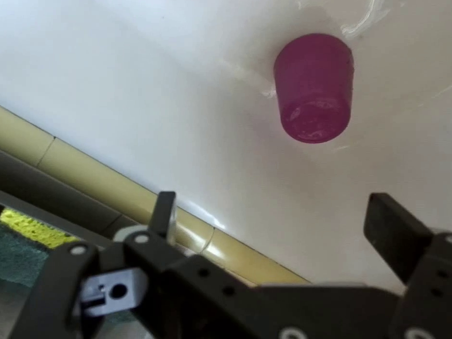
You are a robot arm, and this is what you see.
Determine whether the purple cup is narrower than 10 centimetres. Write 1 for yes and 0 for no.
1
How long is the purple cup physically? A rough figure will do. Say it as you would aloud.
Ten centimetres
Give the depth of the purple cup relative to the camera. A rough figure will do. Say it as you would aloud.
Twenty-nine centimetres
